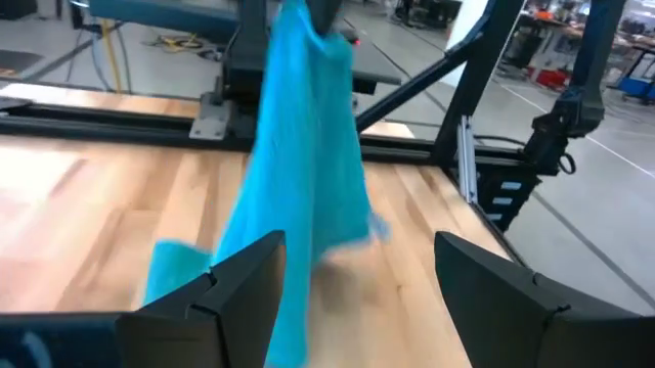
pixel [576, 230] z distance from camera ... 2.04 m
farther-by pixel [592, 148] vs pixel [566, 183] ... 0.77 m
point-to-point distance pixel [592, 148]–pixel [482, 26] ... 3.75 m
